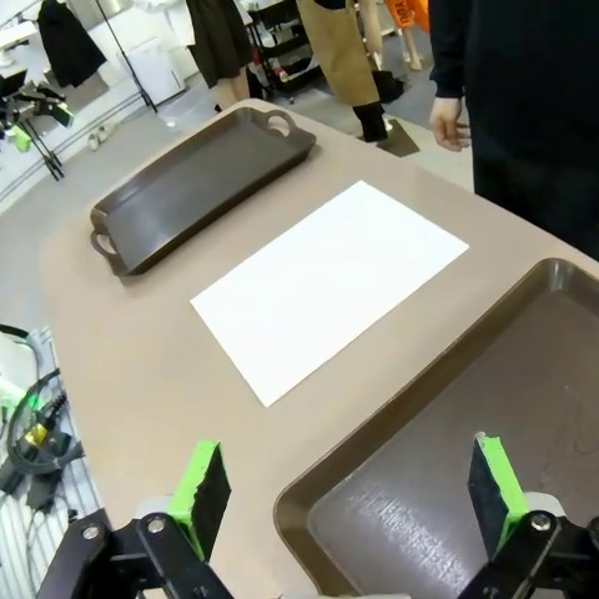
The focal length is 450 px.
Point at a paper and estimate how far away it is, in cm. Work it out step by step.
Location: (306, 296)
Edge pixels: (229, 354), (412, 212)
Span in pixels = sqrt((412 - 229)^2 + (354 - 212)^2) = 232 px
Physical span ≈ 29.6 cm
Distance from the camera = focal length * physical span / span in pixels = 450 * 29.6 / 232 = 57.4 cm
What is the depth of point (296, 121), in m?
0.797
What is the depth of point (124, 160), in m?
3.214
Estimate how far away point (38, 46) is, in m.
2.767
